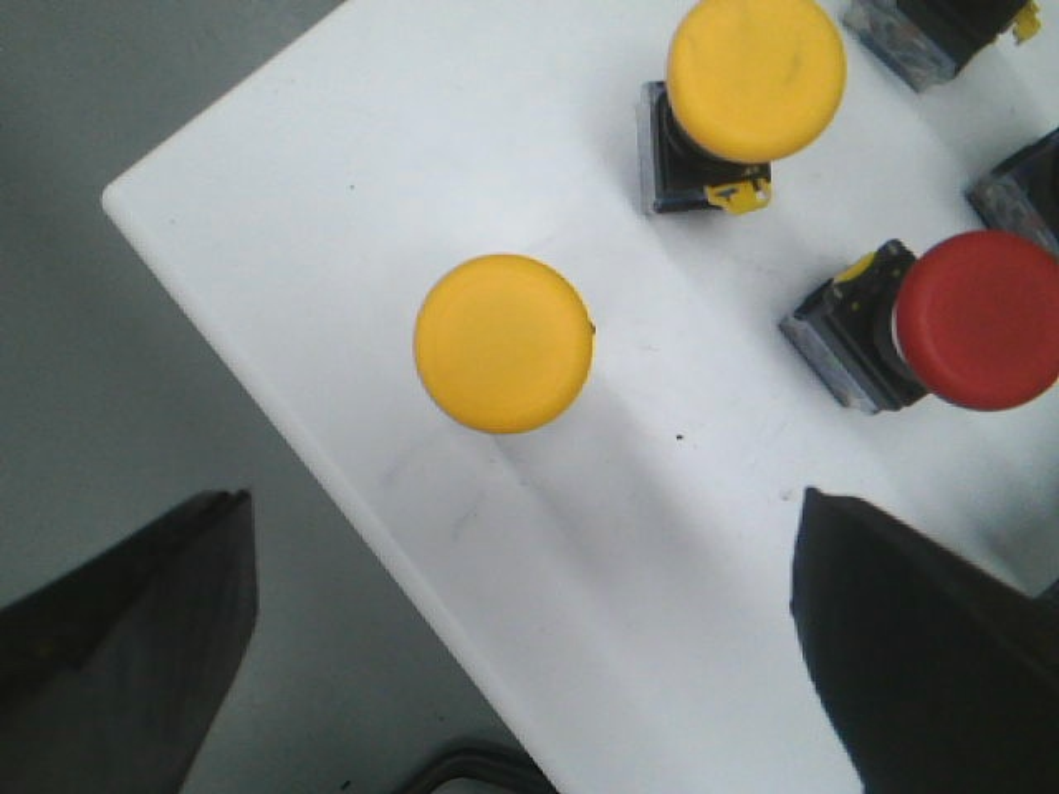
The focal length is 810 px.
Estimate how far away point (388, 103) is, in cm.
24.3
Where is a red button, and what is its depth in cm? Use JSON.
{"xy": [977, 321], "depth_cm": 17.1}
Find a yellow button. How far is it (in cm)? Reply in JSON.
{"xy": [505, 330], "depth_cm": 16.8}
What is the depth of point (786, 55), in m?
0.171
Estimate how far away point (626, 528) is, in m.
0.241
